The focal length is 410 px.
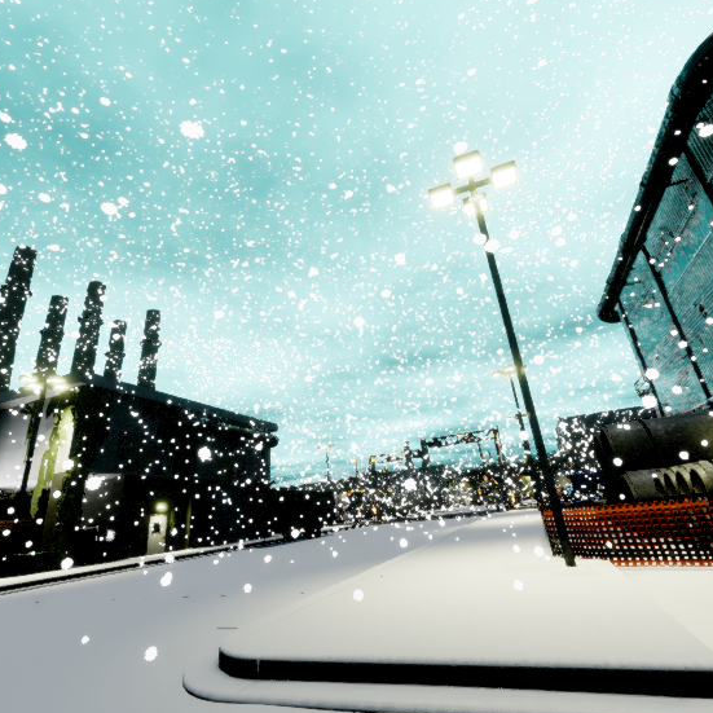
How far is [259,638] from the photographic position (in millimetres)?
5434

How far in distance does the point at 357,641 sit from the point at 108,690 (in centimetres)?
295

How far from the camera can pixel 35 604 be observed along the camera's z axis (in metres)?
12.5

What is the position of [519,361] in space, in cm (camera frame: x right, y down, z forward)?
(387, 9, 991)

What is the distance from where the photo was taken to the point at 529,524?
21.6 meters

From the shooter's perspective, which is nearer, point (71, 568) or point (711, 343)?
point (711, 343)

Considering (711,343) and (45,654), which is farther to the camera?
(711,343)

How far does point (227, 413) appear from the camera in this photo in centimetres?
3669

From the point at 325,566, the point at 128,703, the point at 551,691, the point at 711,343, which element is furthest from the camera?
the point at 711,343

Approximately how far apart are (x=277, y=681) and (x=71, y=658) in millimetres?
4150

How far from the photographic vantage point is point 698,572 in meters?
7.57

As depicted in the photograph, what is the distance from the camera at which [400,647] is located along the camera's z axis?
4448 mm

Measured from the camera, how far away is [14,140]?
13.5ft

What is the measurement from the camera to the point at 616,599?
563 centimetres

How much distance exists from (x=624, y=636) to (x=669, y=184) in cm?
2027

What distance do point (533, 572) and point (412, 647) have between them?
4.88 metres

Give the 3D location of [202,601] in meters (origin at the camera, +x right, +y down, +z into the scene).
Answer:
(-3.74, 5.88, 10.34)

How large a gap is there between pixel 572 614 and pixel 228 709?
13.0ft

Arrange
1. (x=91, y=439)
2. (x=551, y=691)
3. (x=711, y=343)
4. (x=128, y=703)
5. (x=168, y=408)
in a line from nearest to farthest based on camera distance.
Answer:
(x=551, y=691) < (x=128, y=703) < (x=711, y=343) < (x=91, y=439) < (x=168, y=408)

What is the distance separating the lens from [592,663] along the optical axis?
3655 millimetres

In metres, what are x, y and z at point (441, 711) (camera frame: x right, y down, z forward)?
(0.70, 2.92, 3.60)

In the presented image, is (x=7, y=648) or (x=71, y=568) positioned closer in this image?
(x=7, y=648)

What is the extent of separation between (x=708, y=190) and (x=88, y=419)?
33.4m
